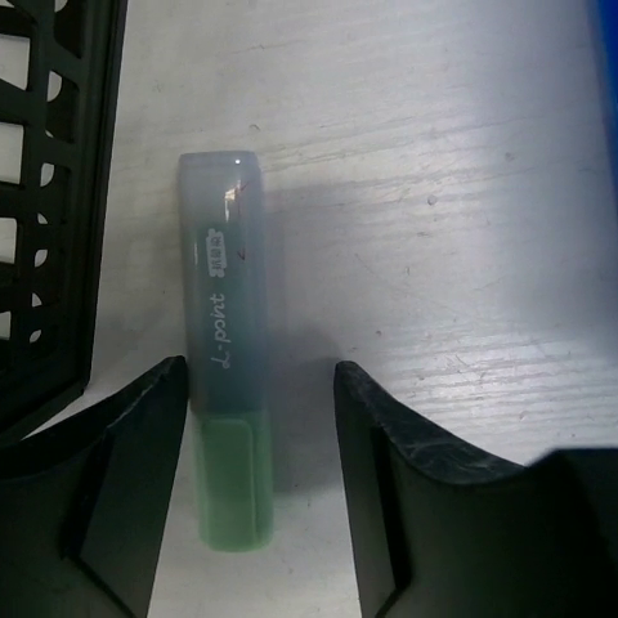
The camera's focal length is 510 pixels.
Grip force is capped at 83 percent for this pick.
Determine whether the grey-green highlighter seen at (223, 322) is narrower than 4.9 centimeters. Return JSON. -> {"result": true}
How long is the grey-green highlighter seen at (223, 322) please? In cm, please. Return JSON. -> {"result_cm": 11.4}
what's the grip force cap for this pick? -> 83 percent
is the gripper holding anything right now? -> No, the jaws are open and not gripping anything, with a marker lying between them.
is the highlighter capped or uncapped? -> Capped
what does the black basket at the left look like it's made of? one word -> Plastic
